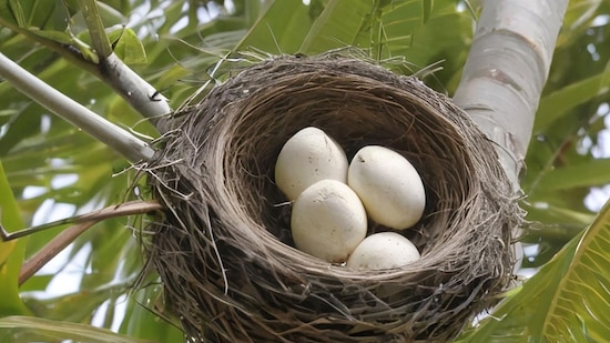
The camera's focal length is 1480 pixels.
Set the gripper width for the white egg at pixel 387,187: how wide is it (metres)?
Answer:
0.020 m.
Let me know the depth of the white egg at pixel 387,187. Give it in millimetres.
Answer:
461 mm.
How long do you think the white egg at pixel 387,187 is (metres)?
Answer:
0.029 m.
